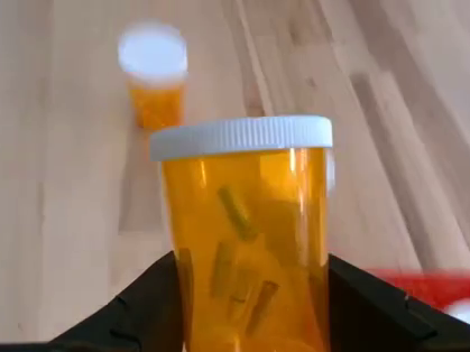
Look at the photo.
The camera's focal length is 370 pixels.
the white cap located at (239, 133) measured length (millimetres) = 41
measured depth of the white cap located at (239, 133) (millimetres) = 73
